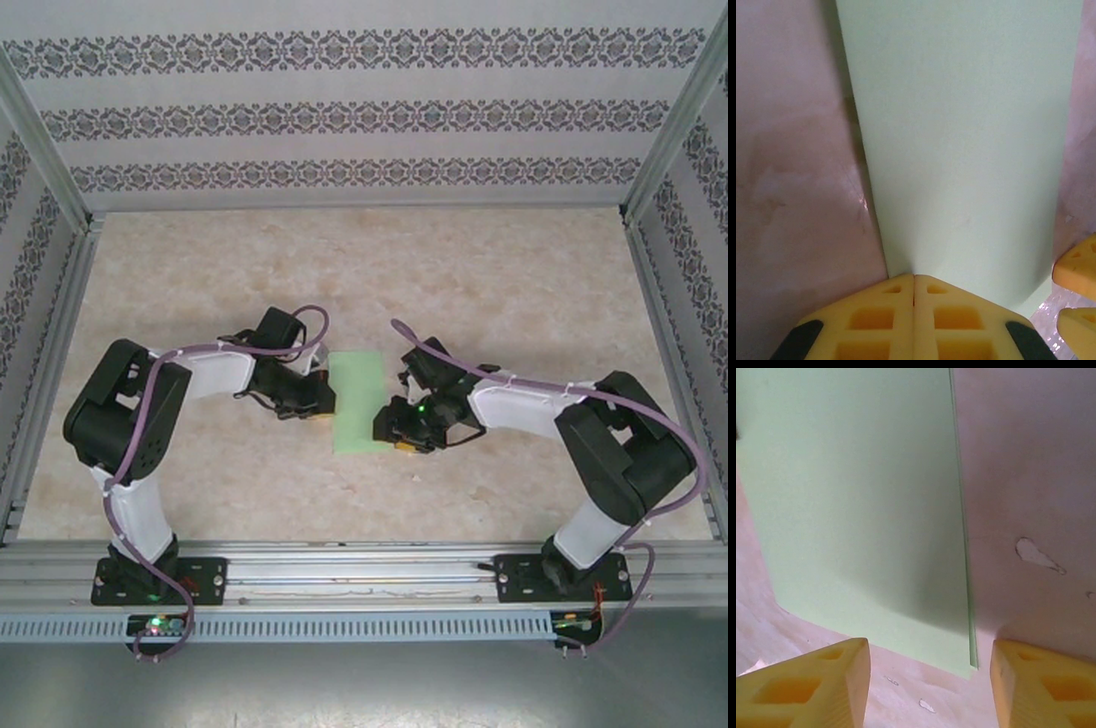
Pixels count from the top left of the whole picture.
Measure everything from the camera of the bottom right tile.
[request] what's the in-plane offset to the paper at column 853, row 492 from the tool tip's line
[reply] Roughly 0.023 meters to the left and 0.040 meters up.
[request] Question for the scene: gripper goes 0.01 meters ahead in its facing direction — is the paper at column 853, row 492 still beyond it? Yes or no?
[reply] yes
